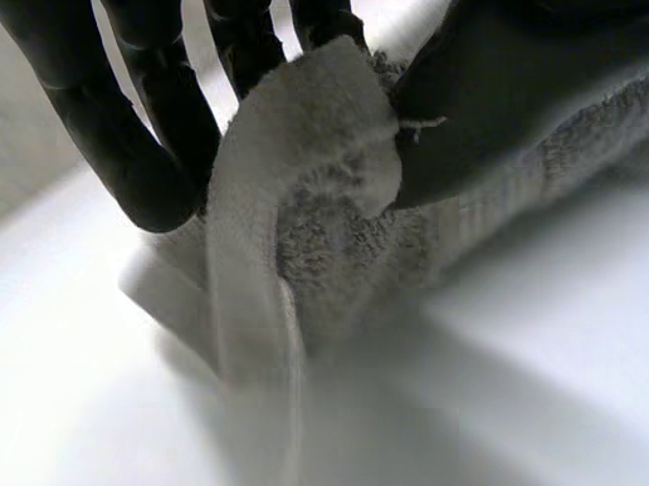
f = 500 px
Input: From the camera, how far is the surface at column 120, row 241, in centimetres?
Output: 37.2 centimetres
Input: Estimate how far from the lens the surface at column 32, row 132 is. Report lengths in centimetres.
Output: 55.1 centimetres
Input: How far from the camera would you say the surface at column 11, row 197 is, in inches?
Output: 22.0 inches
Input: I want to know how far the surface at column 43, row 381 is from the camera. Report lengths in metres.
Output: 0.273 metres
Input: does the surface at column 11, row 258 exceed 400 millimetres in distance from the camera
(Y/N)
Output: Y
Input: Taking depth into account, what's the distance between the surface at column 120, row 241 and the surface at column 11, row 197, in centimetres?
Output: 28.7 centimetres
